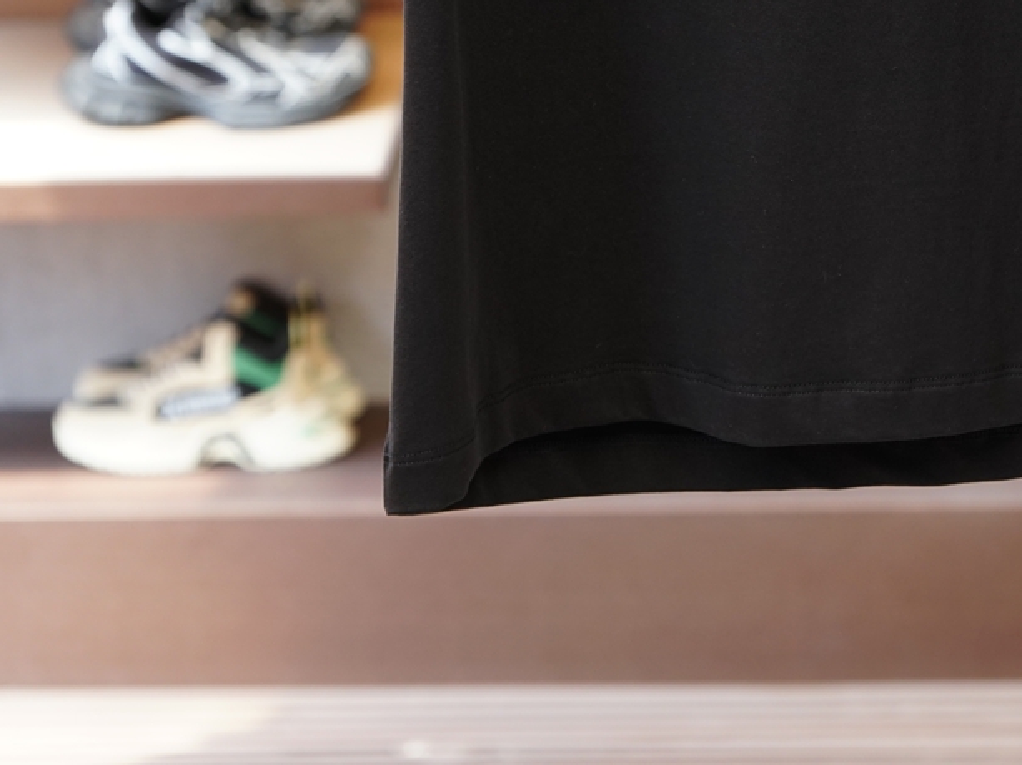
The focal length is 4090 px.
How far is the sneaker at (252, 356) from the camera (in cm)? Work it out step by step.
Edge pixels: (74, 380), (366, 399)
Real size across the line of sight ≈ 29.1 cm
Apparent size = √((366 - 74)² + (399 - 380)²) = 293 px
Distance from the camera = focal length × real size / apparent size = 4090 × 29.1 / 293 = 406.2 cm
